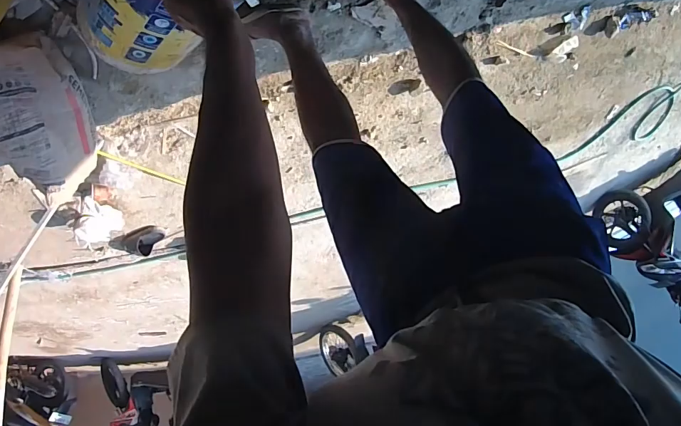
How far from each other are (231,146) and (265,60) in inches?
34.33

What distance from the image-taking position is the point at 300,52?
891 mm

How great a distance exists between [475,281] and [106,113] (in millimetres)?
1114

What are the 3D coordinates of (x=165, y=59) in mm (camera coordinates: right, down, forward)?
(-318, -267, 709)

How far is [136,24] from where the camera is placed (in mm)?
590

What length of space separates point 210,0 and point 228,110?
0.476 ft

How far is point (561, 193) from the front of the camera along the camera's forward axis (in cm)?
61.0

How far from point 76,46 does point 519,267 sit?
109.4 centimetres

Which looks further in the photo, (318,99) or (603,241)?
(318,99)

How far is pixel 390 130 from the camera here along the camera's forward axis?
5.530ft

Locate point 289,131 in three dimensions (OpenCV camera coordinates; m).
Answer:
(-0.193, -0.306, 1.620)

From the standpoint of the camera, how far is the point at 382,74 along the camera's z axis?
4.664 ft

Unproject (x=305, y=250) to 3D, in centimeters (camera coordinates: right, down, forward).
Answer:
(-19.9, 21.6, 250.2)

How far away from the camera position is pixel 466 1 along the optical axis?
1082 mm

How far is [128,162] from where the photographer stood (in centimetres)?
147.4

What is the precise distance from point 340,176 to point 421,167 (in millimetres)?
1290

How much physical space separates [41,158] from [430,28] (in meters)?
1.081

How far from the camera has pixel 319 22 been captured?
41.17 inches

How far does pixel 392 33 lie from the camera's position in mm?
1150
